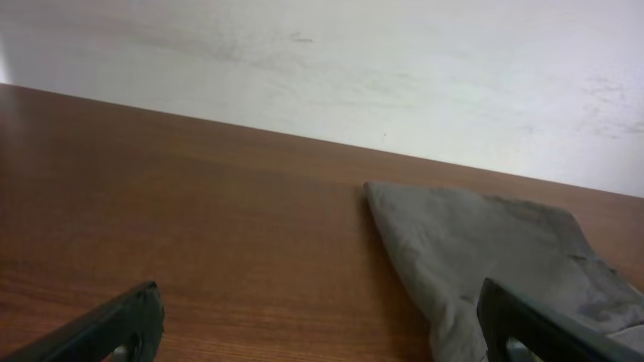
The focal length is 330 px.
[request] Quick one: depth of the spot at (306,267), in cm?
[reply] 33.4 cm
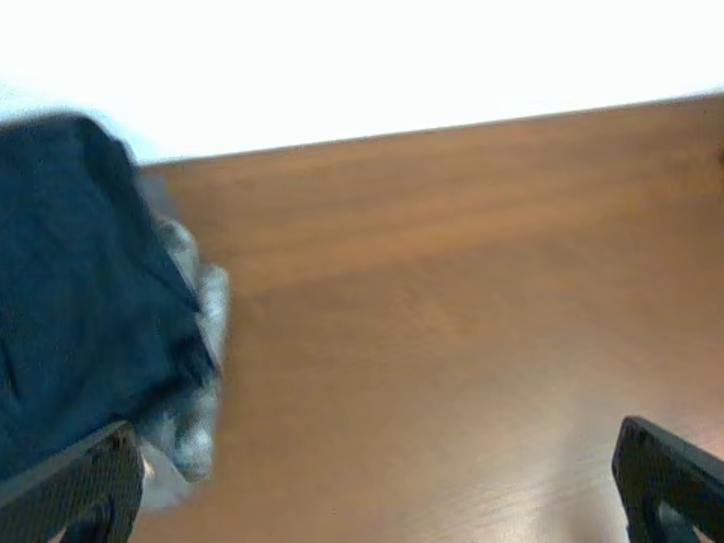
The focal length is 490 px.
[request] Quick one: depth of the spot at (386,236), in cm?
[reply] 51.9 cm
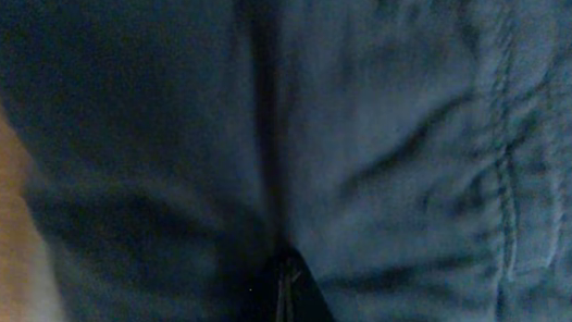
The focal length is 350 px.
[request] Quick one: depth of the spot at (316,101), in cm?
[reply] 15.0 cm
